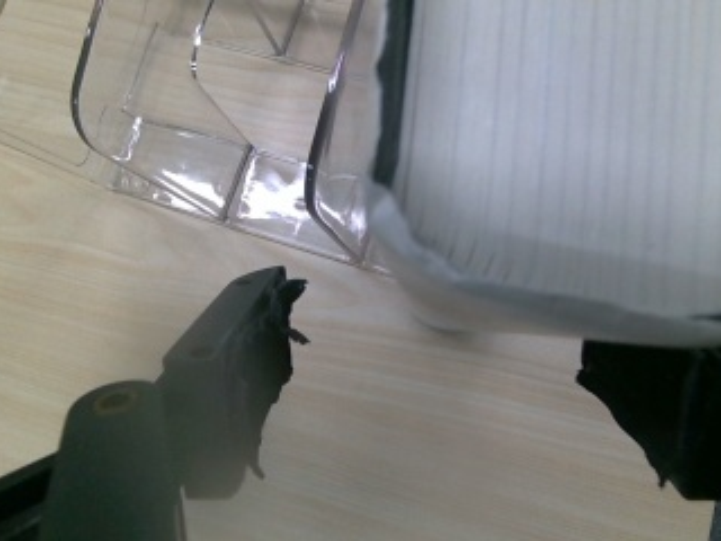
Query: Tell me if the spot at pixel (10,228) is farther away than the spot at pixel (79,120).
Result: Yes.
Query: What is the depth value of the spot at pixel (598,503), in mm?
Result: Approximately 229 mm.
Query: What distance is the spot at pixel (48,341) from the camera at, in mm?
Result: Approximately 289 mm.
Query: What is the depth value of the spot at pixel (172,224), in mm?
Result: Approximately 284 mm.
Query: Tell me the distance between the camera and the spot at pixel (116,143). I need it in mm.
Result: Approximately 296 mm.
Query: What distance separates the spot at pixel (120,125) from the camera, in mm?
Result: Approximately 297 mm.
